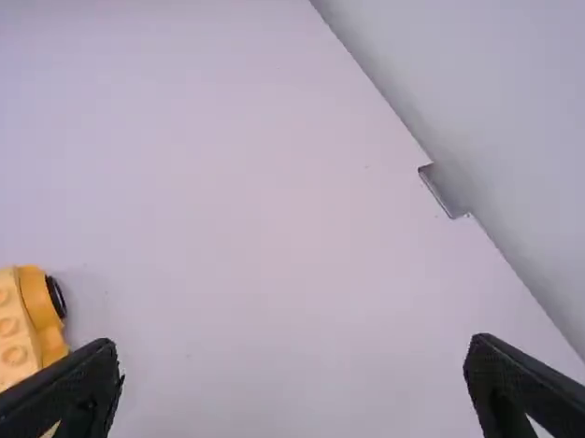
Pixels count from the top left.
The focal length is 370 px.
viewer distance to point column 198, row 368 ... 0.230 m
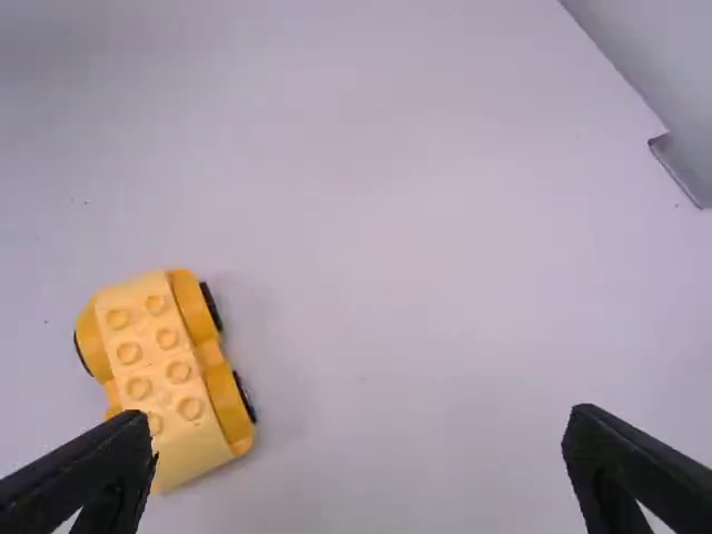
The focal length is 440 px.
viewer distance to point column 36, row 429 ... 0.198 m
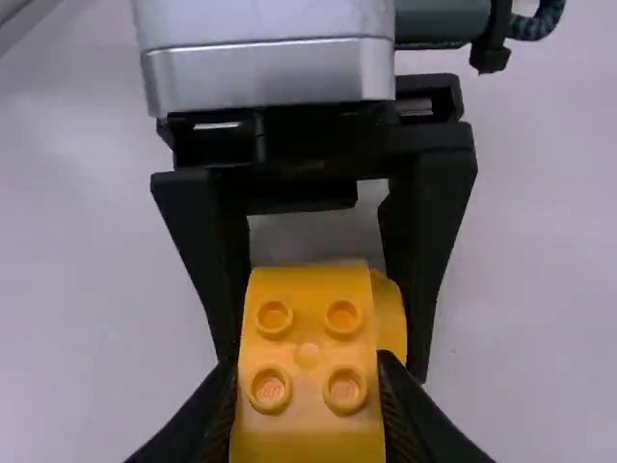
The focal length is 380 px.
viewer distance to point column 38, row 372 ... 0.144 m
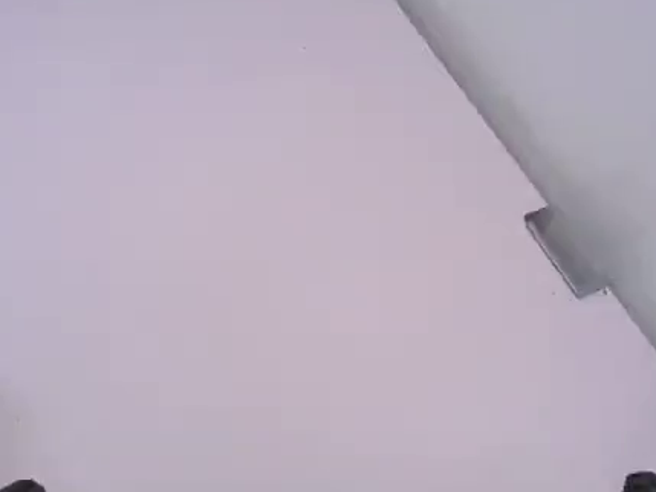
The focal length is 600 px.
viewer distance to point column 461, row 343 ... 0.321 m
